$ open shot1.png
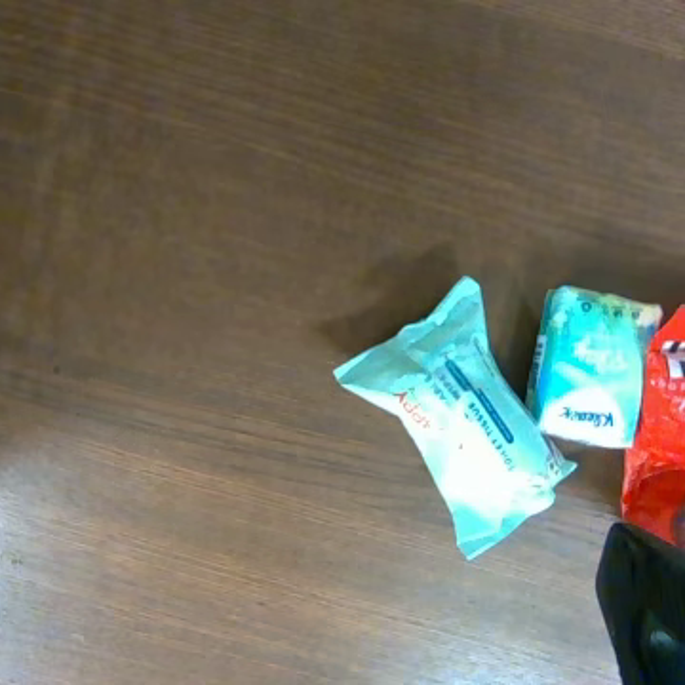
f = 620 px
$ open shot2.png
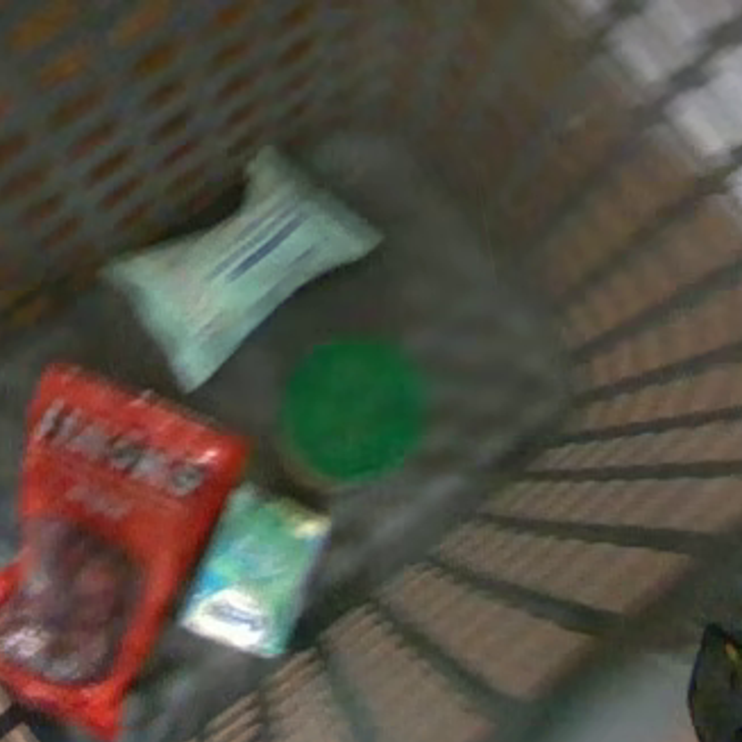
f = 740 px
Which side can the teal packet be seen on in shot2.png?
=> left
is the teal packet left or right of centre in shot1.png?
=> right
